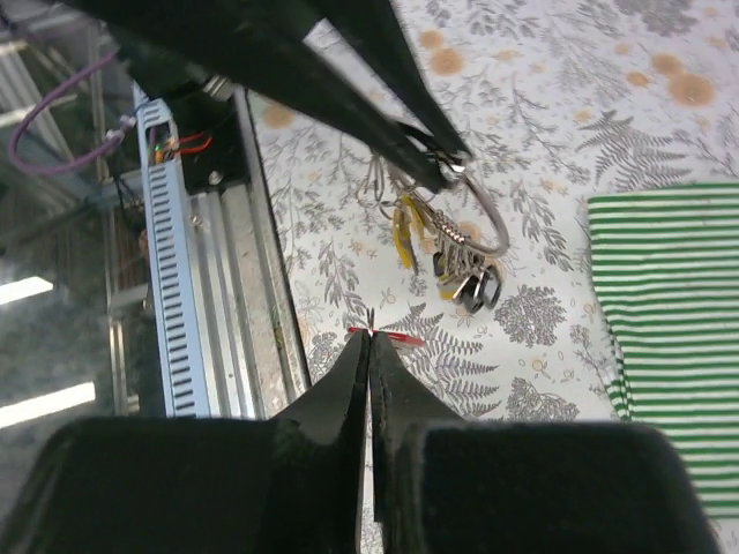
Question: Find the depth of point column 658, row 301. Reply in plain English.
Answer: The camera is separated from point column 658, row 301 by 39.6cm.

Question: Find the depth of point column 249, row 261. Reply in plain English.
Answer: The camera is separated from point column 249, row 261 by 45.4cm.

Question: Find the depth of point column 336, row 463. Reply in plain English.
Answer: The camera is separated from point column 336, row 463 by 4.5cm.

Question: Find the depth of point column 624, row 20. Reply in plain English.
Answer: The camera is separated from point column 624, row 20 by 52.1cm.

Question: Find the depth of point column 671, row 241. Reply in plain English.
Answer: The camera is separated from point column 671, row 241 by 40.4cm.

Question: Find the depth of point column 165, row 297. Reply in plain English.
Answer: The camera is separated from point column 165, row 297 by 44.7cm.

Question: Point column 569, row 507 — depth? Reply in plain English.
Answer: Along the camera's viewing axis, point column 569, row 507 is 3.0cm out.

